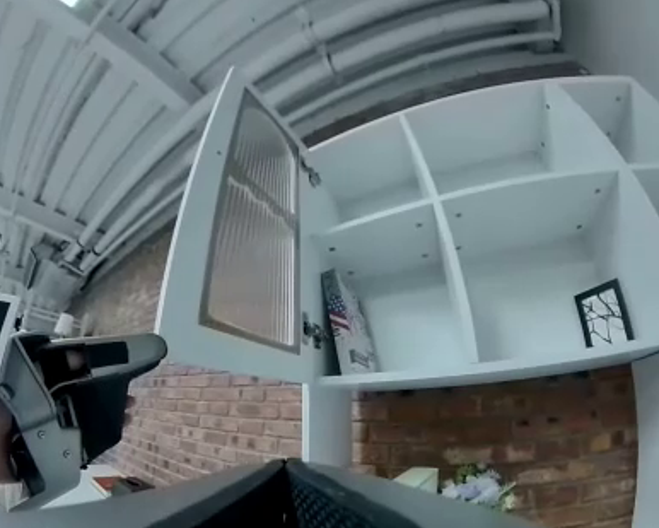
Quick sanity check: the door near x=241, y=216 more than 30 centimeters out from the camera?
yes
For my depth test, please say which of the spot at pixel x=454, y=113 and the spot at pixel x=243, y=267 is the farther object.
the spot at pixel x=454, y=113
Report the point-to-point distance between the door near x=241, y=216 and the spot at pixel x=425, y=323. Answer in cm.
about 49 centimeters
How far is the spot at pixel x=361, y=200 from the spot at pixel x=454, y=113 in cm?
about 38 centimeters
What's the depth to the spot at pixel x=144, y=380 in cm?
about 109 centimeters
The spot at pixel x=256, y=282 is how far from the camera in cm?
about 38 centimeters
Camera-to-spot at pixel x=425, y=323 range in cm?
about 61 centimeters
